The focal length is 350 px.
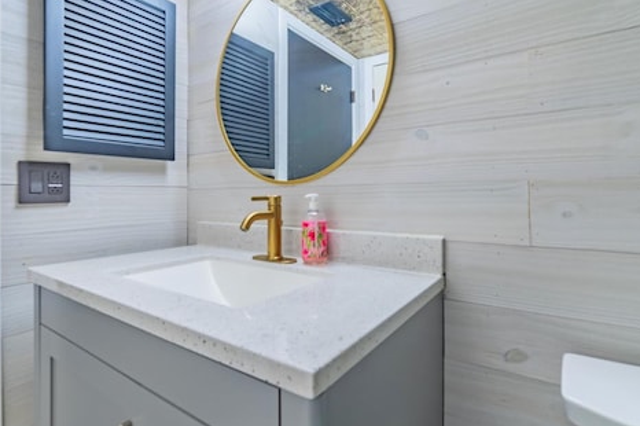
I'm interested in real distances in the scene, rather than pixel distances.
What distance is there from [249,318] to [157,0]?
3.78ft

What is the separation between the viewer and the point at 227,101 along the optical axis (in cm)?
118

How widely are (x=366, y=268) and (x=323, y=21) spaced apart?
688 millimetres

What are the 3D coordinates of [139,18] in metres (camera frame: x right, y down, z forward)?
(-0.58, -0.63, 1.10)

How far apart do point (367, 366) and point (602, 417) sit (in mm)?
322

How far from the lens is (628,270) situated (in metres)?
0.61

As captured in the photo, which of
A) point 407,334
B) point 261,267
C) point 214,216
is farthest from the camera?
point 214,216

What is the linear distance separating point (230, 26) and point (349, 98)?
0.58 metres

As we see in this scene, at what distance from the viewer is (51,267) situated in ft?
2.87

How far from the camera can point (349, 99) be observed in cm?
91

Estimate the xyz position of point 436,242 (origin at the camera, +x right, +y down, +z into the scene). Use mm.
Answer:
(260, 65, 785)

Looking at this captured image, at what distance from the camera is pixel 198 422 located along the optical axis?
0.49 meters

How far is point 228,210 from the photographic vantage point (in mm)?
1179

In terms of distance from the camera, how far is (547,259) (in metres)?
0.68

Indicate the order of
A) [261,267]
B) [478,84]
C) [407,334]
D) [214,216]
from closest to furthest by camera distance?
[407,334], [478,84], [261,267], [214,216]

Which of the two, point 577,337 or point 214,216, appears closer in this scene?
point 577,337

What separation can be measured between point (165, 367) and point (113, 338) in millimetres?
164

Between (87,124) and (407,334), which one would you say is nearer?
(407,334)

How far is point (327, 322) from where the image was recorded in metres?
0.51

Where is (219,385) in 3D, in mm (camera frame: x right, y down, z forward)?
(-133, 226, 466)

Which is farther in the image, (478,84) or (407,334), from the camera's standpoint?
(478,84)

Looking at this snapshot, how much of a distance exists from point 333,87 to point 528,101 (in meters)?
0.47

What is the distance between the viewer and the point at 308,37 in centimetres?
100
